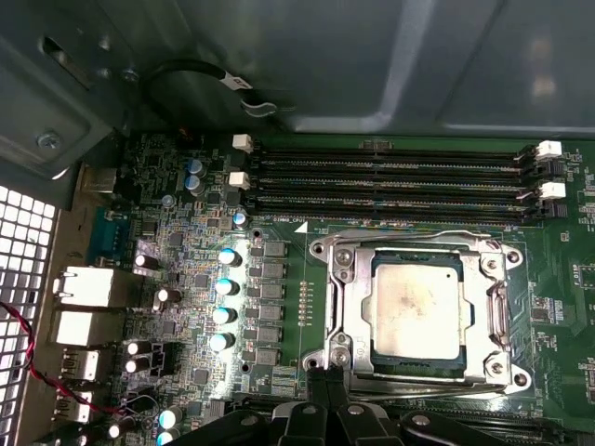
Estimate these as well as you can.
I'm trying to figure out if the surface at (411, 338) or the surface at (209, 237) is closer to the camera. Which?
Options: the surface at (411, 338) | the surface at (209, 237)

the surface at (411, 338)

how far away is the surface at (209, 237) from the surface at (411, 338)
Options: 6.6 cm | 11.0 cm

11.0 cm

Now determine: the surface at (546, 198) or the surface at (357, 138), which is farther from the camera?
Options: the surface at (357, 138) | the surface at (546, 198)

the surface at (357, 138)

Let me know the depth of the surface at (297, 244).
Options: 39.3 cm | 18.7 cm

18.7 cm

